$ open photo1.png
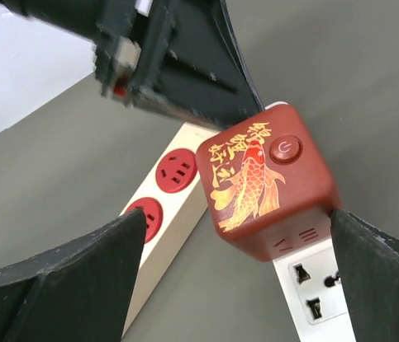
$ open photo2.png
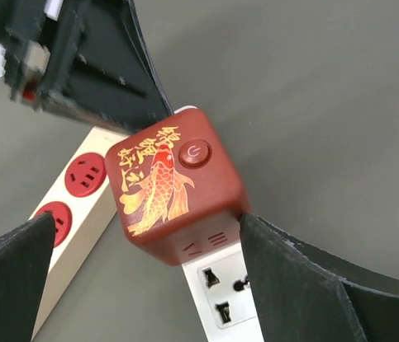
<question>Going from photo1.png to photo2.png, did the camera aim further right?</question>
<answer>yes</answer>
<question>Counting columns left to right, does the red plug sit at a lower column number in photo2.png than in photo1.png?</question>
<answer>yes</answer>
